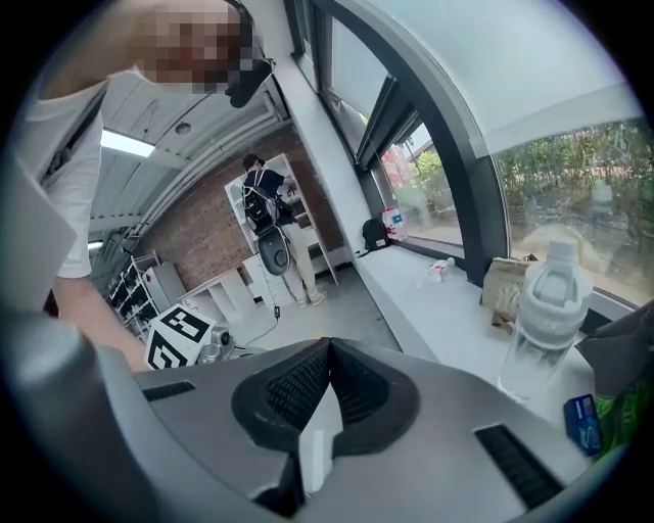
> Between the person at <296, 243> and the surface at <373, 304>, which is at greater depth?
the person at <296, 243>
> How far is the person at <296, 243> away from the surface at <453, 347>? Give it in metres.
about 1.472 m
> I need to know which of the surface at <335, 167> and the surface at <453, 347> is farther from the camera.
the surface at <335, 167>
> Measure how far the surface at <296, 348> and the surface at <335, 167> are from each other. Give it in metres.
about 1.330 m
